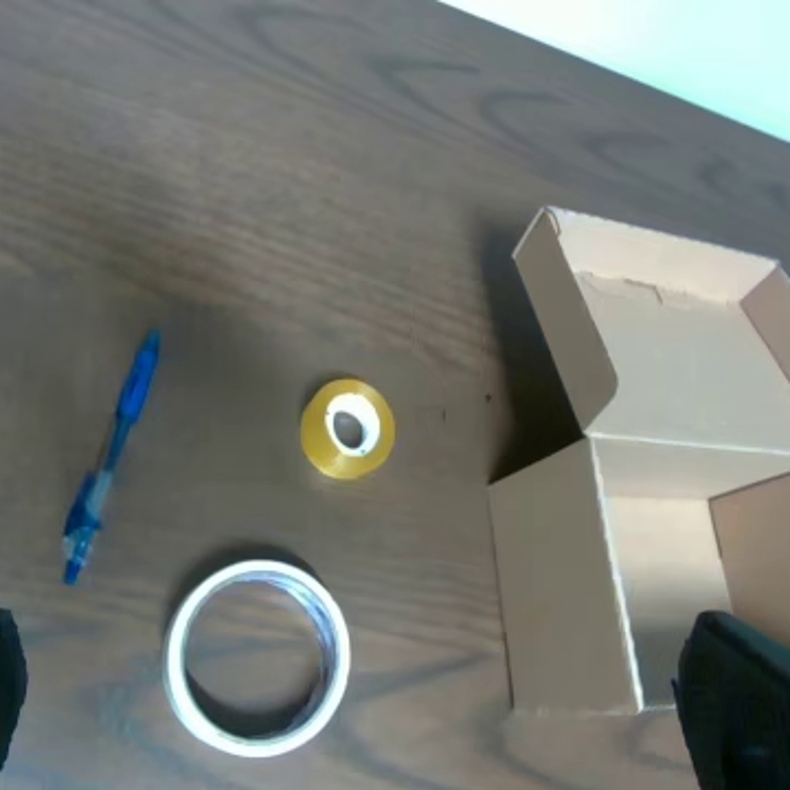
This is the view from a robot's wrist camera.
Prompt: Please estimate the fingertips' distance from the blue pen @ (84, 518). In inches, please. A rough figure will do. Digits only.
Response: 11

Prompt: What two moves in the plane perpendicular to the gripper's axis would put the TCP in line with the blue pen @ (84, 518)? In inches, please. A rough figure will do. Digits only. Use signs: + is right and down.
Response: -5, 5

